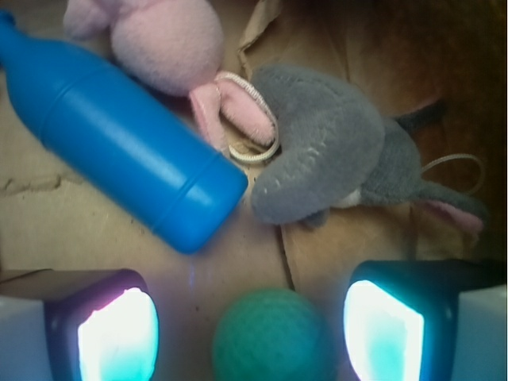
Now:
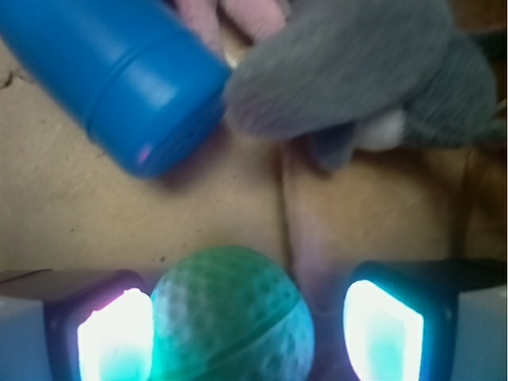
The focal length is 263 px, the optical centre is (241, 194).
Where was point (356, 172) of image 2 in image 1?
[331, 221]
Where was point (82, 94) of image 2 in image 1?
[152, 209]
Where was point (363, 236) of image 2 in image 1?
[342, 268]
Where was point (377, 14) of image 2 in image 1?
[337, 146]
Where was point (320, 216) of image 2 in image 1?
[309, 258]
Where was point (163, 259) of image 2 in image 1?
[197, 308]
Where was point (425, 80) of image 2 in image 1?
[370, 172]
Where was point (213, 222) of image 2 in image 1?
[233, 274]
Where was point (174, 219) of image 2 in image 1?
[204, 276]
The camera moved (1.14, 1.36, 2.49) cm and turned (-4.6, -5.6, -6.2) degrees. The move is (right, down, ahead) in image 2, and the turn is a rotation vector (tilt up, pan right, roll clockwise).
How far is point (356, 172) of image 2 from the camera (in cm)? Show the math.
Same point in image 1: (331, 221)
Lens distortion: small
Without the rotation = (331, 221) rotated by (4.6, 5.6, 6.2) degrees = (358, 212)
Shift in y = 212 - 172 = 40 px
Pixels from centre = 212 - 194 = 18 px
Depth = (focal length × move down - pixels from centre × move ahead) / shift = (263 × 1.36 - 18 × 2.49) / 40 = (357.68 - 44.82) / 40 = 312.86 / 40 = 7.8 cm
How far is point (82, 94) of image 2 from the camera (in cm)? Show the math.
Same point in image 1: (152, 209)
Lens distortion: too large to triangulate
Estimated depth ≈ 4.4 cm
